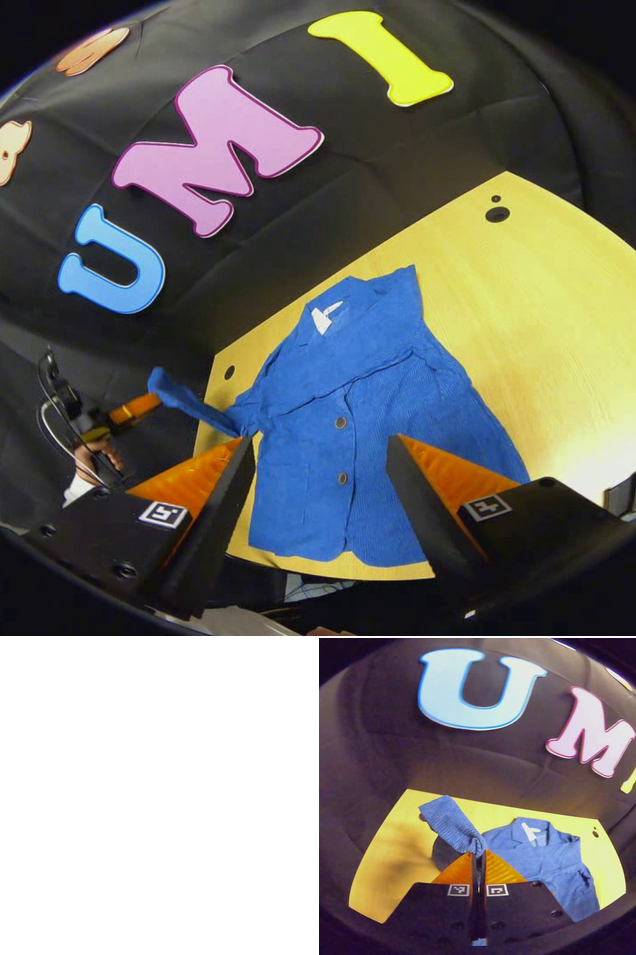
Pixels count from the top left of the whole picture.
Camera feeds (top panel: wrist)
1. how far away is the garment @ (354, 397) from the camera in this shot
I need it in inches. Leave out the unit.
18
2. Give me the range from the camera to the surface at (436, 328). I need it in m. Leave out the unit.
0.44
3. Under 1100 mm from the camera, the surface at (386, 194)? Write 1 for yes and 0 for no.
1
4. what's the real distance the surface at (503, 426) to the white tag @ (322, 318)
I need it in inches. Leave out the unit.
19
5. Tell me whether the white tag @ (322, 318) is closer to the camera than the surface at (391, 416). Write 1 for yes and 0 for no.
0
